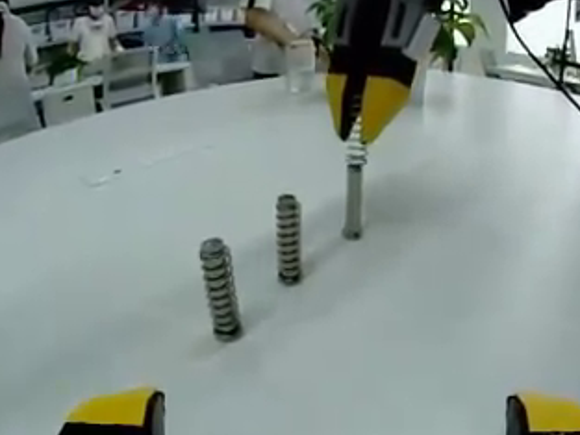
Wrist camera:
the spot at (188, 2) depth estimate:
362.1 cm.
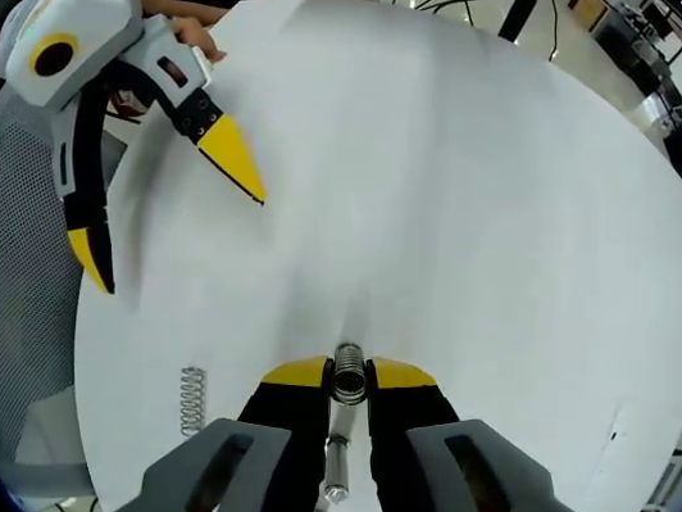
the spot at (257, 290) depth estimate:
16.8 cm.
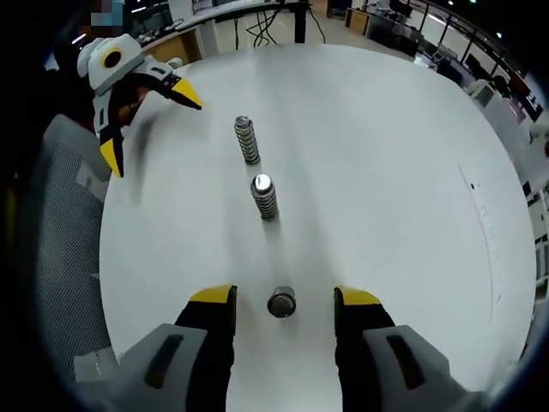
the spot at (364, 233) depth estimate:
15.8 cm.
